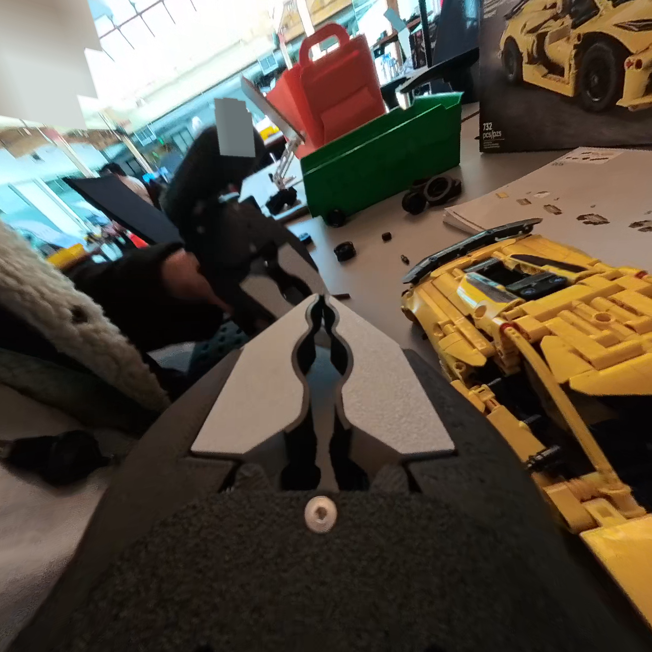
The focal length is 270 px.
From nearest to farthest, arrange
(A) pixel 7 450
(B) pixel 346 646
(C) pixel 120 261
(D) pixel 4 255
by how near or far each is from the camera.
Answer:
(B) pixel 346 646 < (A) pixel 7 450 < (D) pixel 4 255 < (C) pixel 120 261

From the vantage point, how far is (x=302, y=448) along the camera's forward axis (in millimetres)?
211

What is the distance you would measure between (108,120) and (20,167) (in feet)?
5.23

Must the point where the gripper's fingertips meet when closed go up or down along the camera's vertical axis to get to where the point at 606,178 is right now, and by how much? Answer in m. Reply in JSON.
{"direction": "up", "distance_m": 0.142}

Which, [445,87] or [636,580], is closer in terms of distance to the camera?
[636,580]

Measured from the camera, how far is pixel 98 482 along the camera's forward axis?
195 millimetres

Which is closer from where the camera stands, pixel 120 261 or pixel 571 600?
pixel 571 600

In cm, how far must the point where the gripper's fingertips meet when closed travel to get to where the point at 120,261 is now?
26.0

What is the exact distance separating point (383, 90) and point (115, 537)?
153.6cm

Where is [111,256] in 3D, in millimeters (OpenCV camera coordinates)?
(-2950, -959, 3758)

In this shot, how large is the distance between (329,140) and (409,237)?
743mm

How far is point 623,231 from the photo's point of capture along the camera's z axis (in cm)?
22.7

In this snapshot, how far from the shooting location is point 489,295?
6.54 inches

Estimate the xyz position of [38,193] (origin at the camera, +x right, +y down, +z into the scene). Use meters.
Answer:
(-4.681, -2.156, 4.459)

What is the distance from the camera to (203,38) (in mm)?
4518

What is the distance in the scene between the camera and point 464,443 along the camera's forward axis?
65 mm

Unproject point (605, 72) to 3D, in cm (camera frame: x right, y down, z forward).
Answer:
(31.2, -28.4, 30.6)

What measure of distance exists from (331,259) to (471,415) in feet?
1.26

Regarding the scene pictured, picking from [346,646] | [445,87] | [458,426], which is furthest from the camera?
[445,87]

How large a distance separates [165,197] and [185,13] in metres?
6.65

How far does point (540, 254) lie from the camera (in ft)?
0.63

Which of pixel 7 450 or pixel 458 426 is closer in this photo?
pixel 458 426

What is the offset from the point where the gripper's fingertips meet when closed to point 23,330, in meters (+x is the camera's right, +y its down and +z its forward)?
(-0.220, 0.019, 0.047)

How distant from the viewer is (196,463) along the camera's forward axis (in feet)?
0.20

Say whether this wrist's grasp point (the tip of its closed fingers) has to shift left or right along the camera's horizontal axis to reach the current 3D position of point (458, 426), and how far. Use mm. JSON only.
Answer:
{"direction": "right", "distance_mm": 34}

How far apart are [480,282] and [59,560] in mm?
294

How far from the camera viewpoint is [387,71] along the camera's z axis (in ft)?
10.72
